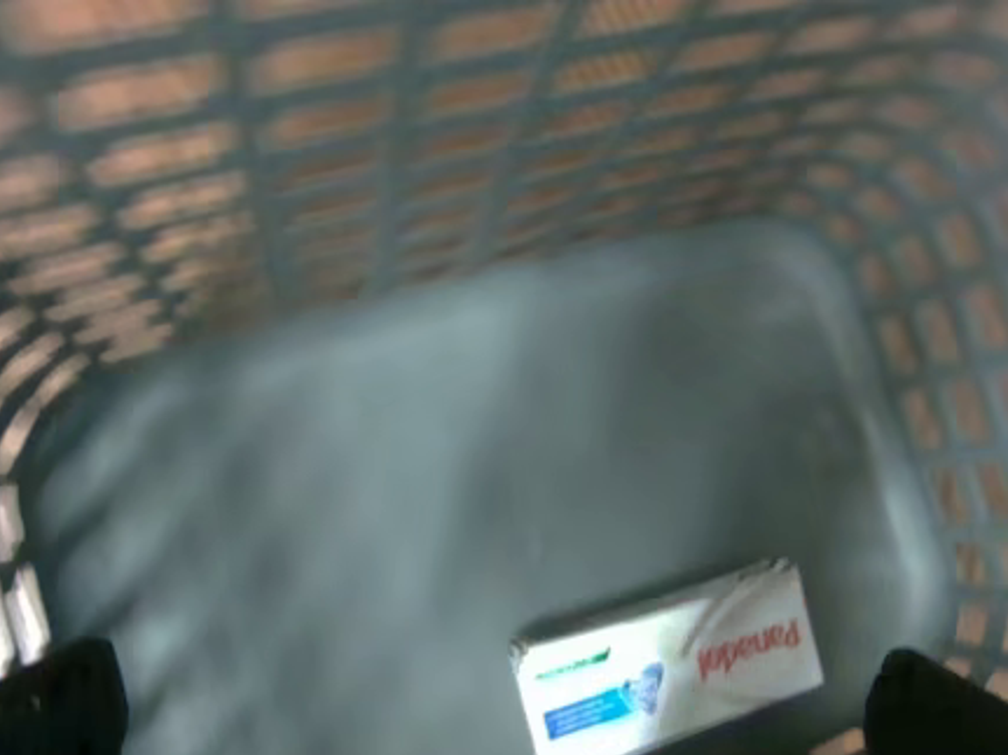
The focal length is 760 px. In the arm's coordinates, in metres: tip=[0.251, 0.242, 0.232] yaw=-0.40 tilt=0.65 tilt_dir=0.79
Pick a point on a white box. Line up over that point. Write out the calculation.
White box: pixel (691, 657)
Where the gripper would land: (361, 579)
Offset right in the image ≈ 0.131 m
Offset up in the image ≈ -0.033 m
Image right, in the arm's axes = (cos(yaw), sin(yaw)) = (cos(-0.40), sin(-0.40)) = (0.921, -0.389)
Image up, in the arm's axes = (-sin(yaw), cos(yaw)) = (0.389, 0.921)
Move = offset right · image right + offset up · image up = 0.131 · (0.921, -0.389) + (-0.033) · (0.389, 0.921) = (0.108, -0.081) m
New position = tip + move = (0.251, 0.242) + (0.108, -0.081) = (0.359, 0.161) m
Length of the move = √(0.108² + (-0.081)²) = 0.135 m
Lined up before the move (within 0.02 m)? 0.135 ≥ 0.02, so no
